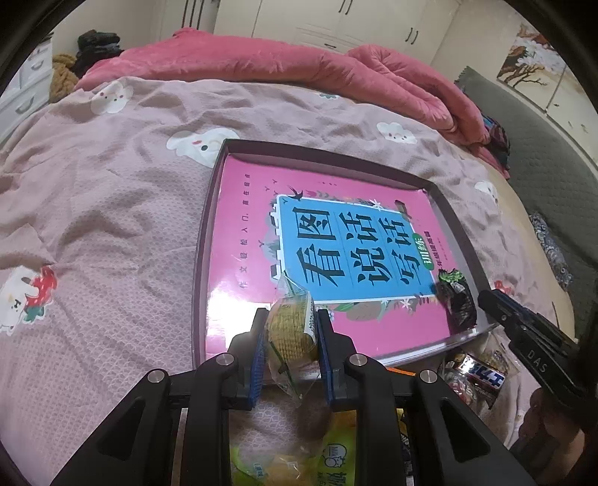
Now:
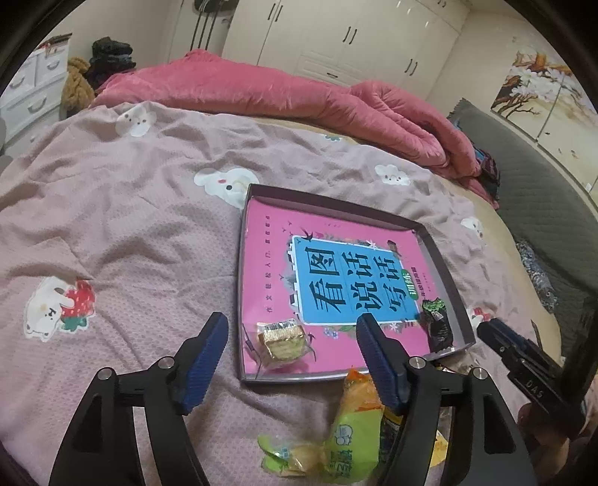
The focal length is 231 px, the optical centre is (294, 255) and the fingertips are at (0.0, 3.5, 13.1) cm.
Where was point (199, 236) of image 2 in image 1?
[164, 202]
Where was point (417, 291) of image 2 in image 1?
[432, 260]
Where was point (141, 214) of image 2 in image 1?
[105, 186]
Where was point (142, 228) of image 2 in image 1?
[100, 199]
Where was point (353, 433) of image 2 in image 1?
[347, 454]
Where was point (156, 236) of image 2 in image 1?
[115, 207]
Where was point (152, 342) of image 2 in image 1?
[99, 330]
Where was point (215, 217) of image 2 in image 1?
[182, 178]
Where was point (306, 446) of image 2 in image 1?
[284, 465]
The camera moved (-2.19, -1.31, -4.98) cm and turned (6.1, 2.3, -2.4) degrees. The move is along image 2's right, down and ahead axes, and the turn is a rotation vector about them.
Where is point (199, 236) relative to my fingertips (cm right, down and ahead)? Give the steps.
Match in image 1: (164, 202)
Lens distortion: too large to triangulate
Depth ≈ 22.7 cm
Right of the camera ≈ -10.0 cm
Down from the camera ≈ -2.1 cm
Offset = (right, down, depth) - fingertips = (-10.0, -2.1, 22.7) - (0.0, 3.5, 13.1) = (-10.0, -5.6, 9.6) cm
Is that point where the fingertips would close? no
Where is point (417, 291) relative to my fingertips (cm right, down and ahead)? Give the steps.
Match in image 1: (432, 260)
Lens distortion: too large to triangulate
Depth ≈ 29.1 cm
Right of the camera ≈ 17.4 cm
Down from the camera ≈ 5.1 cm
Offset = (right, down, depth) - fingertips = (17.4, 5.1, 29.1) - (0.0, 3.5, 13.1) = (17.4, 1.6, 16.0) cm
Is that point where the fingertips would close? no
